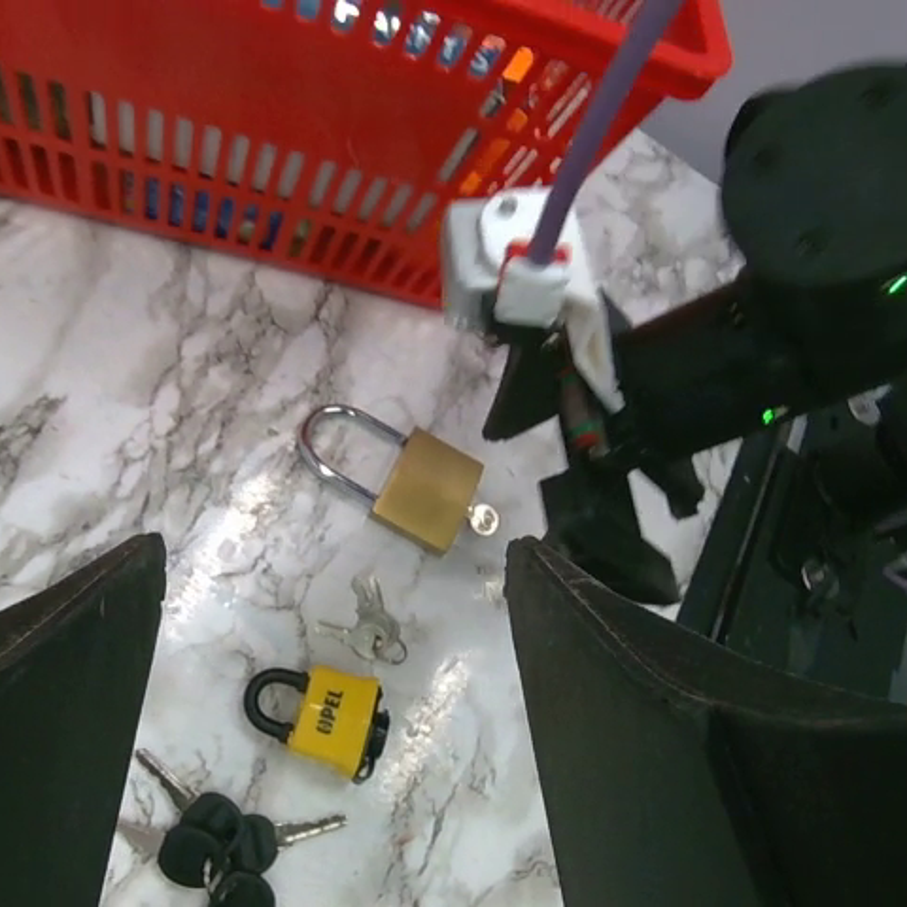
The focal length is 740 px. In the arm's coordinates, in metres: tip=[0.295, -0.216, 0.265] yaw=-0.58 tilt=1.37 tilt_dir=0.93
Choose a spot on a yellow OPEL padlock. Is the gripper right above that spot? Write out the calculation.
Yellow OPEL padlock: pixel (342, 728)
Spot straight below the gripper: (204, 730)
Offset right in the image ≈ 0.062 m
Offset up in the image ≈ 0.000 m
Image right, in the arm's axes = (cos(yaw), sin(yaw)) = (cos(-0.58), sin(-0.58)) = (0.836, -0.548)
Image up, in the arm's axes = (-sin(yaw), cos(yaw)) = (0.548, 0.836)
Move = offset right × image right + offset up × image up = 0.062 × (0.836, -0.548) + 0.000 × (0.548, 0.836) = (0.052, -0.034) m
New position = tip + move = (0.295, -0.216) + (0.052, -0.034) = (0.347, -0.250) m
Length of the move = √(0.052² + (-0.034)²) = 0.062 m
Lined up (within 0.02 m)? 0.062 ≥ 0.02, so no
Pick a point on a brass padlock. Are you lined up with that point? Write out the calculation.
Brass padlock: pixel (426, 499)
Spot straight below the gripper: (204, 730)
Offset right in the image ≈ 0.114 m
Offset up in the image ≈ 0.131 m
Image right, in the arm's axes = (cos(yaw), sin(yaw)) = (cos(-0.58), sin(-0.58)) = (0.836, -0.548)
Image up, in the arm's axes = (-sin(yaw), cos(yaw)) = (0.548, 0.836)
Move = offset right × image right + offset up × image up = 0.114 × (0.836, -0.548) + 0.131 × (0.548, 0.836) = (0.167, 0.047) m
New position = tip + move = (0.295, -0.216) + (0.167, 0.047) = (0.462, -0.169) m
Length of the move = √(0.167² + 0.047²) = 0.173 m
Lined up (within 0.02 m)? 0.173 ≥ 0.02, so no
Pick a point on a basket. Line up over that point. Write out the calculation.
Basket: pixel (288, 133)
Spot straight below the gripper: (204, 730)
Offset right in the image ≈ 0.002 m
Offset up in the image ≈ 0.273 m
Image right, in the arm's axes = (cos(yaw), sin(yaw)) = (cos(-0.58), sin(-0.58)) = (0.836, -0.548)
Image up, in the arm's axes = (-sin(yaw), cos(yaw)) = (0.548, 0.836)
Move = offset right × image right + offset up × image up = 0.002 × (0.836, -0.548) + 0.273 × (0.548, 0.836) = (0.151, 0.227) m
New position = tip + move = (0.295, -0.216) + (0.151, 0.227) = (0.446, 0.011) m
Length of the move = √(0.151² + 0.227²) = 0.273 m
Lined up to begin with (within 0.02 m)? 0.273 ≥ 0.02, so no
